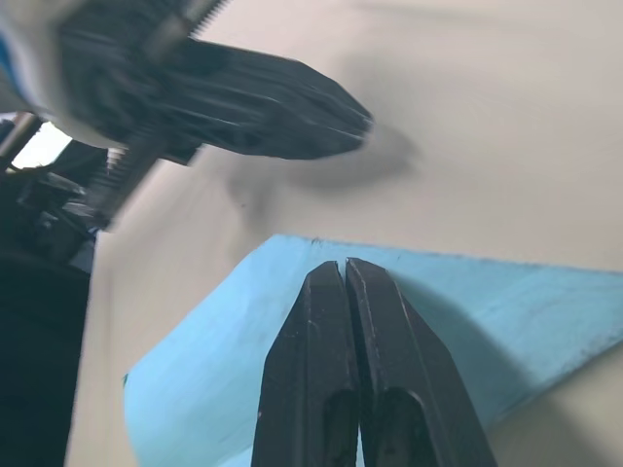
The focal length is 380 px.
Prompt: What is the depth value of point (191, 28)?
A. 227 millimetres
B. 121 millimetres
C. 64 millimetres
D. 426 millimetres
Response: B

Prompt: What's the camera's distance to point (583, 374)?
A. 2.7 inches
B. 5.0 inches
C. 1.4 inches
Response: A

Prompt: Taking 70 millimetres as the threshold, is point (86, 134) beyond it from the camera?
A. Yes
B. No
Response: A

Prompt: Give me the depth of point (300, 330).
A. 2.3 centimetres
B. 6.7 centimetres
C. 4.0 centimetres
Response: B

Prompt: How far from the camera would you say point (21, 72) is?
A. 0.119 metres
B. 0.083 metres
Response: A

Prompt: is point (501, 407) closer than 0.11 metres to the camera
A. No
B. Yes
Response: B

